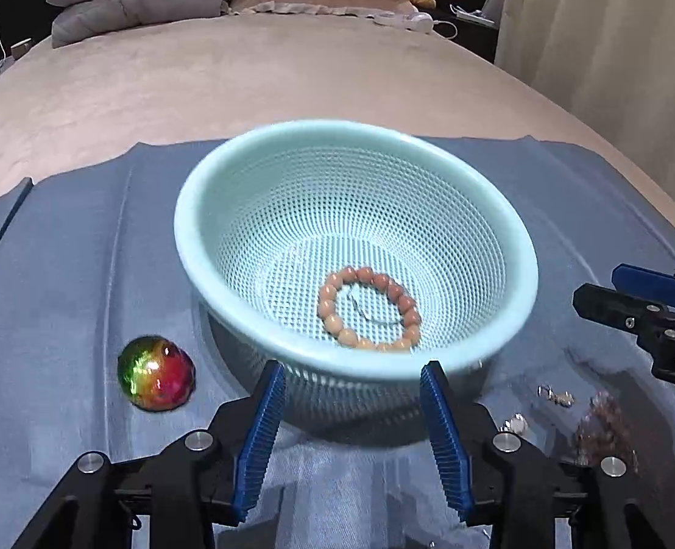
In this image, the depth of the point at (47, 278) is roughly 229 mm.
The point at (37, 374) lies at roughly 182 mm from the camera.
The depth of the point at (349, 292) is 257 mm.
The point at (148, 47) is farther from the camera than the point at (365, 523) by 497 mm.
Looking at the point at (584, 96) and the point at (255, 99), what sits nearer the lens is the point at (255, 99).
